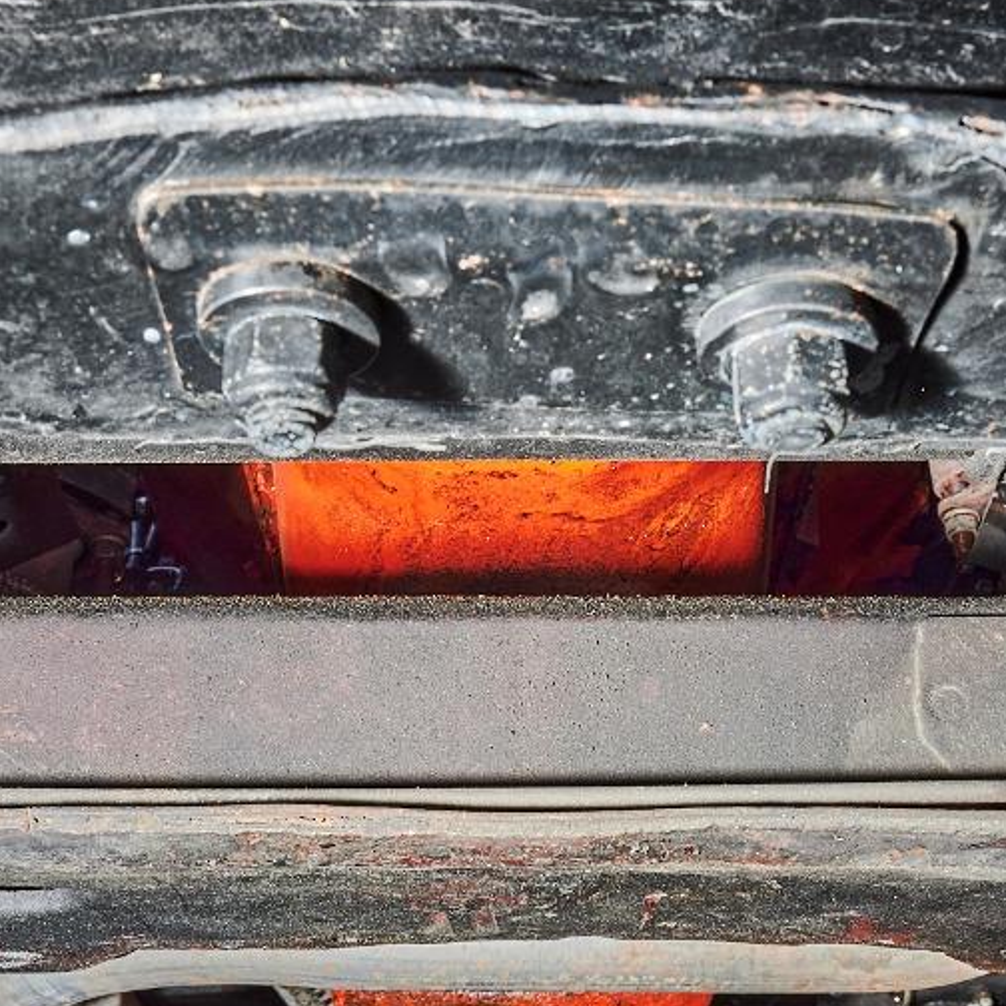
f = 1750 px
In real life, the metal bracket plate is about 17.6 centimeters long.
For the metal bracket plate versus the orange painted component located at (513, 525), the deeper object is the orange painted component.
